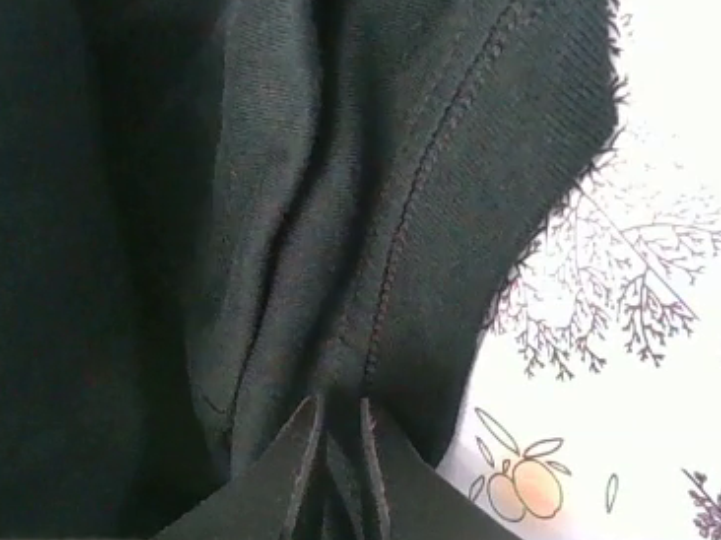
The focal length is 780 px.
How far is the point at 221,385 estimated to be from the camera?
0.503 feet

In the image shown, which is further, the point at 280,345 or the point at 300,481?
the point at 280,345

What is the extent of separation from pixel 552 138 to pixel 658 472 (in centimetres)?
4.9

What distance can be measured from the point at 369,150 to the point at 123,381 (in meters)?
0.066

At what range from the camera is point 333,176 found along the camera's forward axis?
0.132m

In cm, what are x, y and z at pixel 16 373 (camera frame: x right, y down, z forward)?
(-5.8, 1.8, 12.9)

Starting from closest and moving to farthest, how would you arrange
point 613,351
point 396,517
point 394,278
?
point 396,517, point 613,351, point 394,278

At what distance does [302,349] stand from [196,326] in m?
0.029

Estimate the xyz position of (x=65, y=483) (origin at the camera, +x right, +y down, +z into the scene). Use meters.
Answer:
(-0.053, 0.039, 0.137)

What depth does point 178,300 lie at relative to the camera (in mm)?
160

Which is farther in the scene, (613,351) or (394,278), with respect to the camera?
(394,278)

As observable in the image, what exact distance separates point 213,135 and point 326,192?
0.030 metres

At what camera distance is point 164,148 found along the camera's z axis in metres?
0.157

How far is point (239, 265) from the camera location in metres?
0.147

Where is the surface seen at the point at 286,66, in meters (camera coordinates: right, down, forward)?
(-0.012, -0.034, 0.131)

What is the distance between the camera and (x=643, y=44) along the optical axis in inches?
3.87

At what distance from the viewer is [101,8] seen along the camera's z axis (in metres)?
0.154

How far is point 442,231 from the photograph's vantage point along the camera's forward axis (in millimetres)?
123

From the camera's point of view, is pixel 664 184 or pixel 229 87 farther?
pixel 229 87

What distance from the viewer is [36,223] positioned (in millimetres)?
134

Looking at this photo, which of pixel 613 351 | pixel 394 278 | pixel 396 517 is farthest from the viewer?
pixel 394 278

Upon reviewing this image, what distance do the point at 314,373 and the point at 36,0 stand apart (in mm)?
81

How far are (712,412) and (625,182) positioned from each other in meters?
0.032
